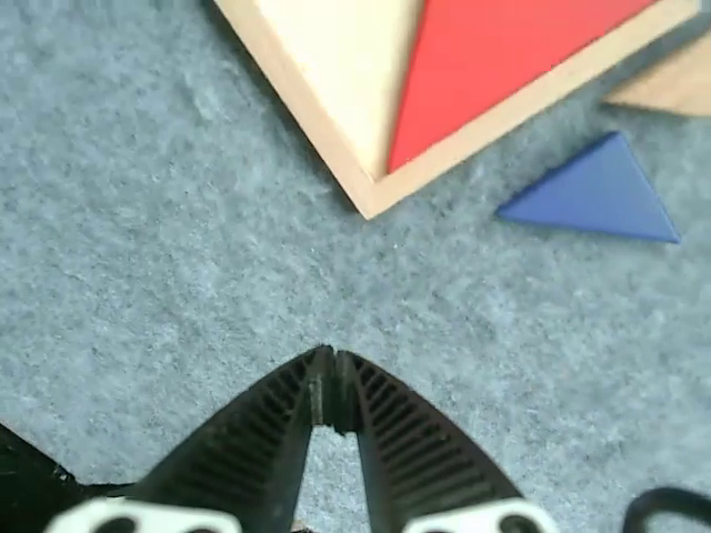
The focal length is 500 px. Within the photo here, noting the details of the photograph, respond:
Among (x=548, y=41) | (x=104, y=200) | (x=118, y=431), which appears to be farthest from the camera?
(x=118, y=431)

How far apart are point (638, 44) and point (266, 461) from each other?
0.156 m

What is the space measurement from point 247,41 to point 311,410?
111mm

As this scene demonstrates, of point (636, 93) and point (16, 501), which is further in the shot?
point (16, 501)

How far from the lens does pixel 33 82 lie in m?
0.160

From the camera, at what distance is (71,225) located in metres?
0.177

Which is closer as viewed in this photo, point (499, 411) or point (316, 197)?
point (316, 197)

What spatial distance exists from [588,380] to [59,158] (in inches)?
8.25

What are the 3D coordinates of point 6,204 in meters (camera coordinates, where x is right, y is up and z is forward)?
(-0.126, 0.022, 0.174)

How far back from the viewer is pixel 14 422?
20.2cm

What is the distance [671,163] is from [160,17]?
0.174 meters

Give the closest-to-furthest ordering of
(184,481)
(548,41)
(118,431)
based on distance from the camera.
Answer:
(184,481) → (548,41) → (118,431)

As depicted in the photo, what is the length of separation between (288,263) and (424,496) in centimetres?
11.6

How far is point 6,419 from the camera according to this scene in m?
0.202

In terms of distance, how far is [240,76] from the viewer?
6.34 inches

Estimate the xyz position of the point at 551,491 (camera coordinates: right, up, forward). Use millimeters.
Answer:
(79, -97, 217)

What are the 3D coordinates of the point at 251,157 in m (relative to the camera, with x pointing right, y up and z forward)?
(-0.040, 0.037, 0.170)

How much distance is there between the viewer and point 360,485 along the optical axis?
0.212 m

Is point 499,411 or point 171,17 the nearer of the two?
point 171,17

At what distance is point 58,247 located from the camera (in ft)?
0.589

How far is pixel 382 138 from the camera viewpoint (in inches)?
6.49

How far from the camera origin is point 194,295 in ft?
0.611

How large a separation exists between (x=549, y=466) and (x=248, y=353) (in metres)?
0.135
